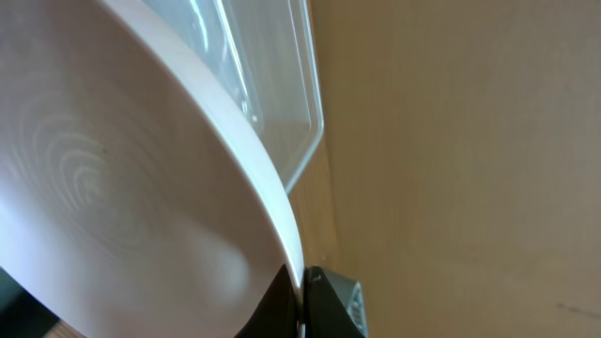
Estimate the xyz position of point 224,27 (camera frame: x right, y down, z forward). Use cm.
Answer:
(-8.6, -16.0, 34.0)

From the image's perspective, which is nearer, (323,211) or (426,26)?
(426,26)

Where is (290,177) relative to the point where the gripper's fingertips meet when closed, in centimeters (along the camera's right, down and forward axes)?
(-1.1, -2.6, 24.1)

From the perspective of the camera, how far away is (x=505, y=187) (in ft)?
1.87

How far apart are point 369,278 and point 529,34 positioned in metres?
0.75

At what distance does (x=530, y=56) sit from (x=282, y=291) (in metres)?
0.53

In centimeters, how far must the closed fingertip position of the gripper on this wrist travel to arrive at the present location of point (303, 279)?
1.2

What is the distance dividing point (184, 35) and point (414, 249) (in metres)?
0.71

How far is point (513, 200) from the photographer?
580mm

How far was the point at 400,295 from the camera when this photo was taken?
3.053ft

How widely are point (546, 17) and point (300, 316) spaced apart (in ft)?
1.73

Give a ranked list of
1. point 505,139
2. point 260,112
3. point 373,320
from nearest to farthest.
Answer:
point 260,112 < point 505,139 < point 373,320

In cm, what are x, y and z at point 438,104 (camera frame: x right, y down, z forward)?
(24.2, -11.7, 54.0)

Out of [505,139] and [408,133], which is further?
[408,133]

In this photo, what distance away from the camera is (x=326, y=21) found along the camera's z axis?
1.772 feet

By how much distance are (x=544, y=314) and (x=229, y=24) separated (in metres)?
0.91

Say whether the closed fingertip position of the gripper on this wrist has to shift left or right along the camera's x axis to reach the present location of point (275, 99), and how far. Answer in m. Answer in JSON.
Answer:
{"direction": "left", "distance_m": 0.032}

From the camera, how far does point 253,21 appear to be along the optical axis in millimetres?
322

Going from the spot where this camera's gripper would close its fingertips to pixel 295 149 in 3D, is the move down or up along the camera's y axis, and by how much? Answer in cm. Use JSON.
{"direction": "up", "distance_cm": 5.9}

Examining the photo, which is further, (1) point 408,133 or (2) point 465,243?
(2) point 465,243

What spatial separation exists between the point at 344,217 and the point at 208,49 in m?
0.60

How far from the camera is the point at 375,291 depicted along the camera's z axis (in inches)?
38.62

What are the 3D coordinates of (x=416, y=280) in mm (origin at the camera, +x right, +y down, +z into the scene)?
(322, 308, 852)

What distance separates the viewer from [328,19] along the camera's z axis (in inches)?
21.16

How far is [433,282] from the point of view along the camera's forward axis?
2.712 feet

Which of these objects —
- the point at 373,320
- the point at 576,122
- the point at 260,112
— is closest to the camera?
the point at 260,112

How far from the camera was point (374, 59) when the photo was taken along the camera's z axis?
0.54 metres
